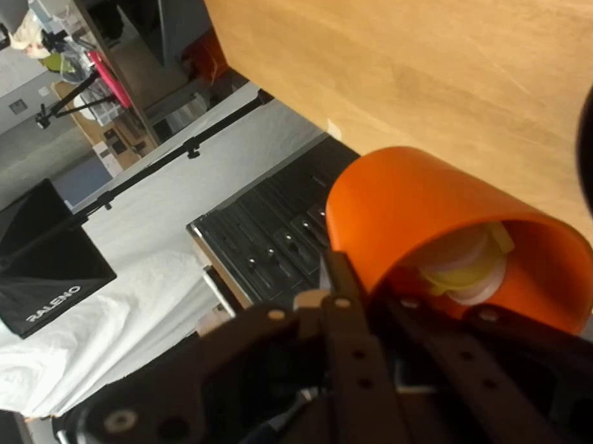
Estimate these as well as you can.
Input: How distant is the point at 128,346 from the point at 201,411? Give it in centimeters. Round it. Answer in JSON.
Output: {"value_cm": 257}
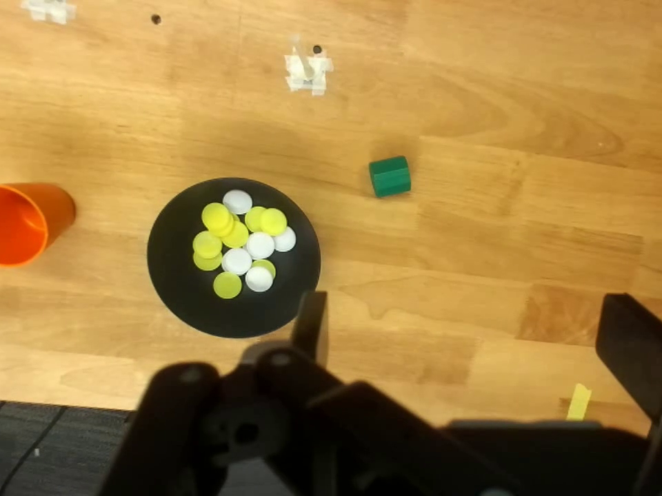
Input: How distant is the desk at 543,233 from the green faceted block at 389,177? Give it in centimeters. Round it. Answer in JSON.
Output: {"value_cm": 21}
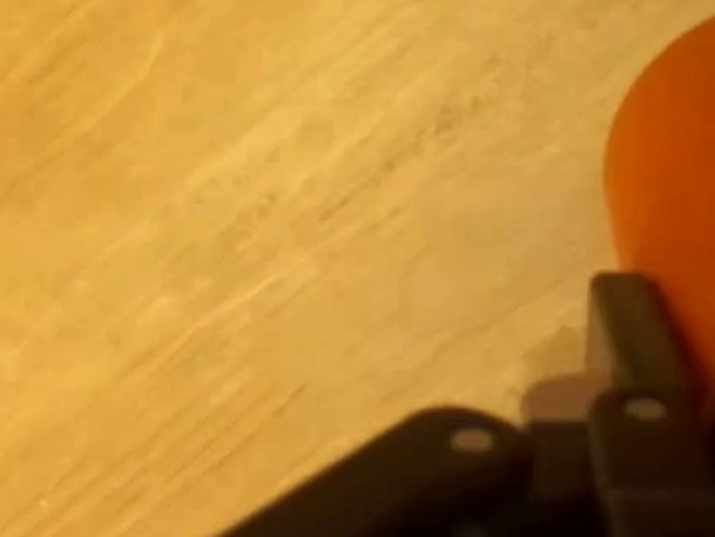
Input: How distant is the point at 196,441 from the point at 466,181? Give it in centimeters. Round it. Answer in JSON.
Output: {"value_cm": 12}
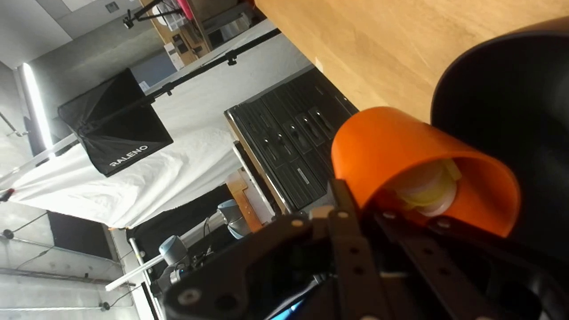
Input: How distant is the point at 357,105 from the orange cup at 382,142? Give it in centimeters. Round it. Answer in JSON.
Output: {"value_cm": 35}
